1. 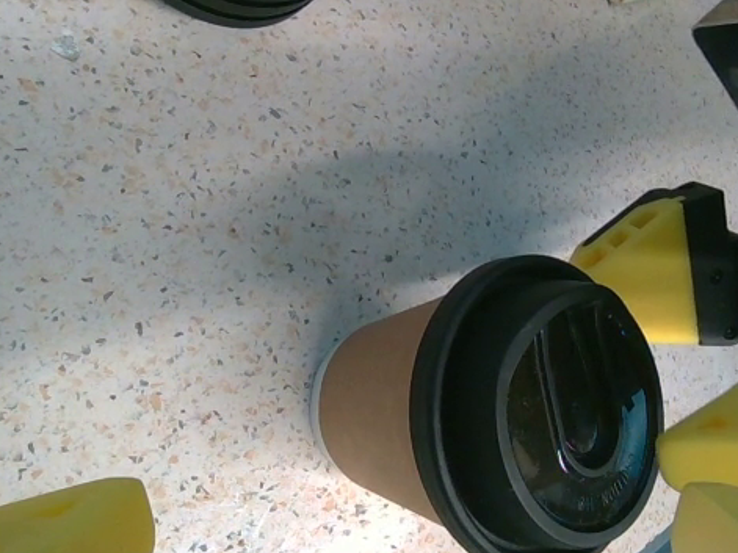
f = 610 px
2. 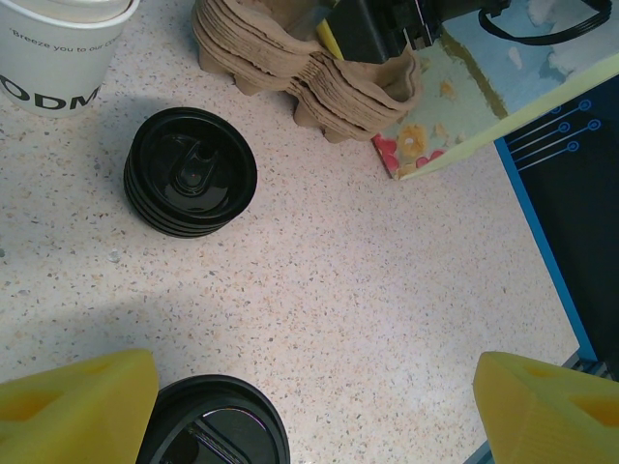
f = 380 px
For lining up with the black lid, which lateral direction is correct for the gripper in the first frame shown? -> Right.
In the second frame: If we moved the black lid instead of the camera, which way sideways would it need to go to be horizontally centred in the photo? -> Right.
